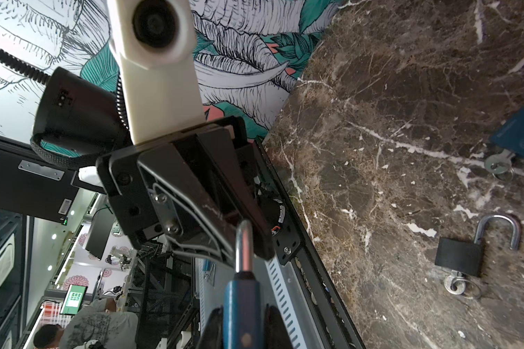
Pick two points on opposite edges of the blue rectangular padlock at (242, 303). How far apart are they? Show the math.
Physical size ≈ 1.1 cm
Endpoints: (223, 305), (260, 302)
Size in the image = √((260 − 223)² + (305 − 302)²) = 37 px
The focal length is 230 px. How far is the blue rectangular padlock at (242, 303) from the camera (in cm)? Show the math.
Depth = focal length × physical size / size in the image = 230 × 1.1 / 37 = 6.8 cm
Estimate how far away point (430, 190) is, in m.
0.269
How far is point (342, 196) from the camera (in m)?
0.379
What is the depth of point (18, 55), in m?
0.530
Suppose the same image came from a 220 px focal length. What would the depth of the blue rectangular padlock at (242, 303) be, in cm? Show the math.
Depth = focal length × physical size / size in the image = 220 × 1.1 / 37 = 6.5 cm
